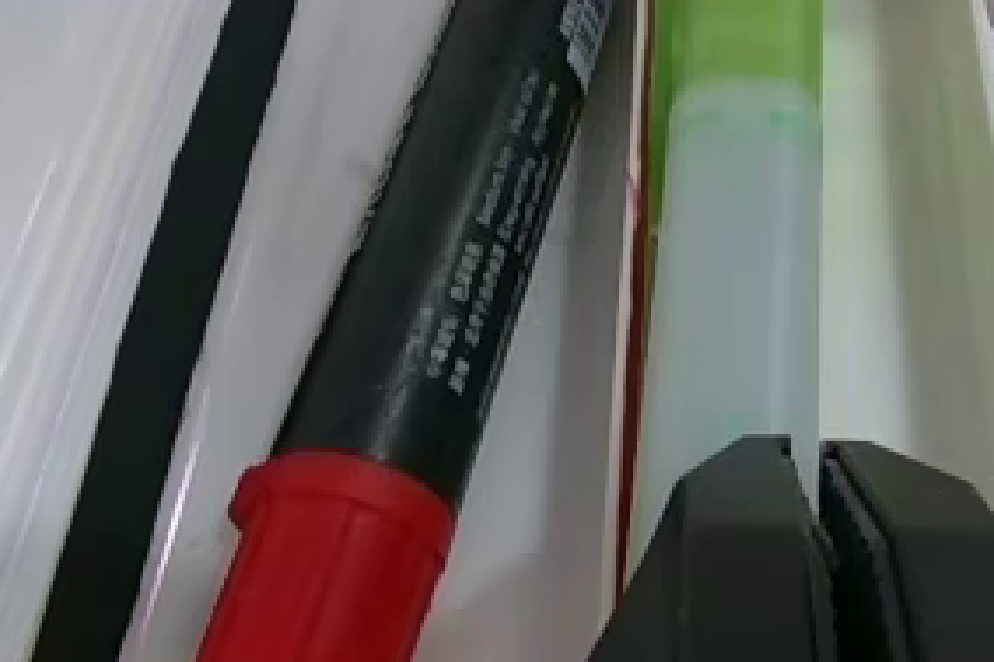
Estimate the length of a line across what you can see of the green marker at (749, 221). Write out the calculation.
Actual size ~ 1.7 cm
Opposite edges: (653, 217), (821, 225)
Apparent size = sqrt((821 - 653)**2 + (225 - 217)**2) = 168 px
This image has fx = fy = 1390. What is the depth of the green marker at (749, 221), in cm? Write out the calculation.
Distance = focal length * actual size / apparent size = 1390 * 1.7 / 168 = 14.1 cm
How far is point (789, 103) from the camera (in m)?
0.142
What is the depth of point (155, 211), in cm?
14.2
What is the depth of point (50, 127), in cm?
14.1
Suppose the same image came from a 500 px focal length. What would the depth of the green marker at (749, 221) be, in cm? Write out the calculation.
Distance = focal length * actual size / apparent size = 500 * 1.7 / 168 = 5.1 cm
